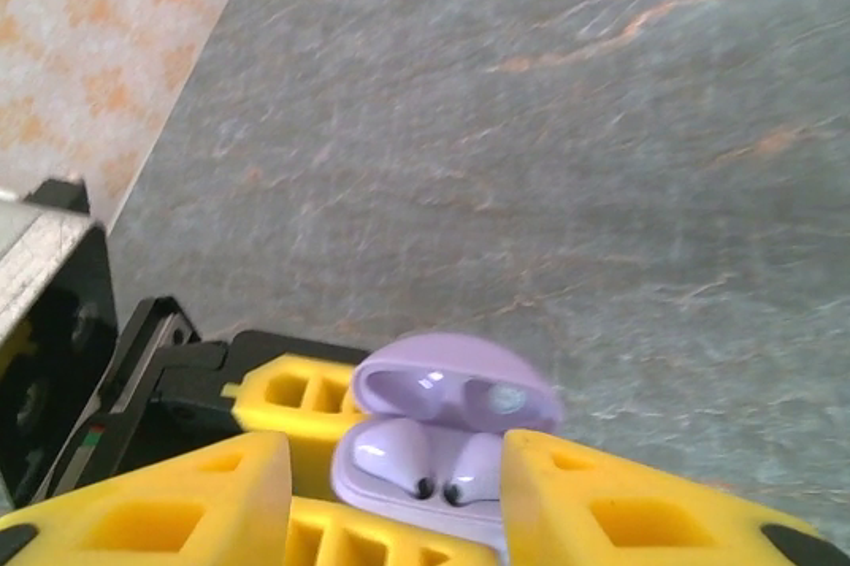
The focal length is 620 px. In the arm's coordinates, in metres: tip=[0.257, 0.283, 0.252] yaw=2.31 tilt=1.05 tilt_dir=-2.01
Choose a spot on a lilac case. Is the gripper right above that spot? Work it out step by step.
Lilac case: at (452, 444)
Spot straight below the gripper: (696, 509)
Error right in the picture ≈ -0.013 m
Error up in the picture ≈ 0.008 m
Picture right, in the arm's axes = (cos(yaw), sin(yaw)) = (cos(2.31), sin(2.31)) = (-0.674, 0.739)
Picture up, in the arm's axes = (-sin(yaw), cos(yaw)) = (-0.739, -0.674)
Move = error right × picture right + error up × picture up = -0.013 × (-0.674, 0.739) + 0.008 × (-0.739, -0.674) = (0.003, -0.015) m
New position = tip + move = (0.257, 0.283) + (0.003, -0.015) = (0.260, 0.268) m
Distance to move = √(0.003² + (-0.015)²) = 0.015 m
Lined up (within 0.02 m)? 0.015 < 0.02, so yes
